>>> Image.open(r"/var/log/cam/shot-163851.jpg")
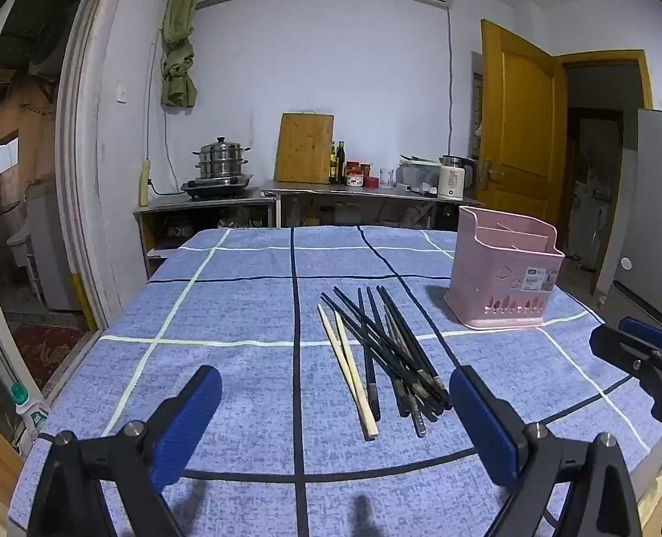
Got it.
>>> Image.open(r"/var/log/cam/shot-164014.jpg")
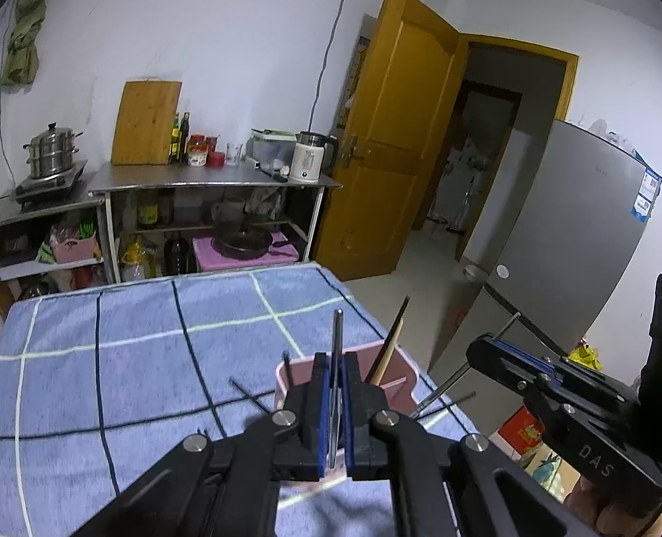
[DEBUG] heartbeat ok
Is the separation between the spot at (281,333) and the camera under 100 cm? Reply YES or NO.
YES.

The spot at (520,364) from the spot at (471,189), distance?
Approx. 419.3 cm.

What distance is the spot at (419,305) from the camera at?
Approx. 202.9 cm.

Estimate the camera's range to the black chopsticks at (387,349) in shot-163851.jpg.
Approx. 29.1 cm.

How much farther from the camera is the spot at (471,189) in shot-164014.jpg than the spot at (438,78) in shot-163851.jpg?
213.0 cm.

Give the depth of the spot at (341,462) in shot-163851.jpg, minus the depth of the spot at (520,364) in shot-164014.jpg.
4.5 cm.

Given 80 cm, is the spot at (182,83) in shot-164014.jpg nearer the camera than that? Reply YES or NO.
NO.

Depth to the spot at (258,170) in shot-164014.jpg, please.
Approx. 137.9 cm.

